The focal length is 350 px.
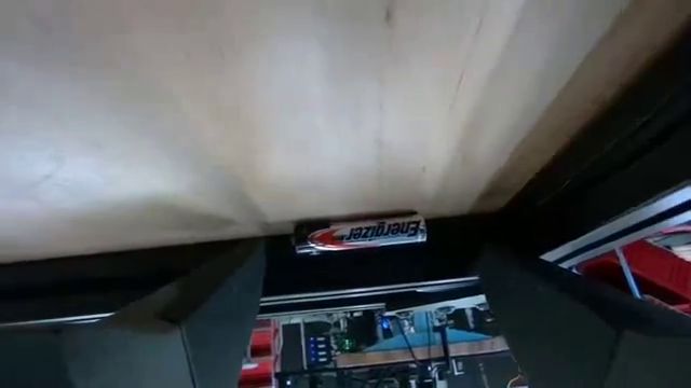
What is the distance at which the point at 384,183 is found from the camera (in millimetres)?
92

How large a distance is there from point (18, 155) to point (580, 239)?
0.12 metres

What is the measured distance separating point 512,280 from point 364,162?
47 millimetres

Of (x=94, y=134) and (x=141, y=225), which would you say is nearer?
(x=94, y=134)

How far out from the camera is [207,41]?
4.7 cm

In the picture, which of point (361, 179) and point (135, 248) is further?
point (135, 248)

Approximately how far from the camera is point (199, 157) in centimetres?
7.3

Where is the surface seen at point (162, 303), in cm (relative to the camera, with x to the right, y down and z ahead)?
(-3.5, 2.1, 6.6)

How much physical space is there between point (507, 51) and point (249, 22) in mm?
39

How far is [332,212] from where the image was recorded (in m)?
0.11

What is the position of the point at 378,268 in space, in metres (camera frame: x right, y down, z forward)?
(0.011, 0.025, 0.118)

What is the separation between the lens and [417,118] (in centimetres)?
6.8

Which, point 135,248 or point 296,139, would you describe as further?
point 135,248

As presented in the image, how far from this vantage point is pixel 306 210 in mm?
104

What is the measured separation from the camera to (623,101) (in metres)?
0.07

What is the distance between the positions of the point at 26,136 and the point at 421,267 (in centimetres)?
10.5

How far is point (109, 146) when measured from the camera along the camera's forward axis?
66 mm

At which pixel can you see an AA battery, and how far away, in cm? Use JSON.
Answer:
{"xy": [360, 233], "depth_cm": 11.3}
